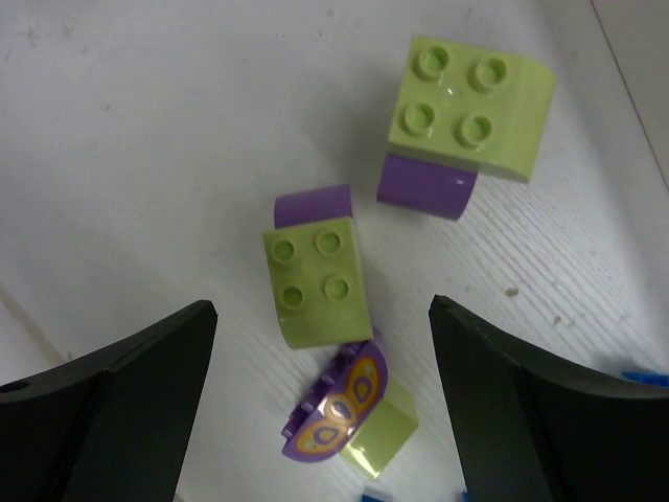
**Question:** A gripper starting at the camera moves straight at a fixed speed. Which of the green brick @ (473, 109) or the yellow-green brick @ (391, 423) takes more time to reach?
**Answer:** the yellow-green brick

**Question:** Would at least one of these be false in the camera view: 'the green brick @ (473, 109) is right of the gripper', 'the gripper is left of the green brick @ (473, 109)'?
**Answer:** no

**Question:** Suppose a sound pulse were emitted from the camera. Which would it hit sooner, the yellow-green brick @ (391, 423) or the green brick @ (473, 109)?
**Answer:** the green brick

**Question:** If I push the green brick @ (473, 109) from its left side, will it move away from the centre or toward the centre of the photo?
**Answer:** away from the centre

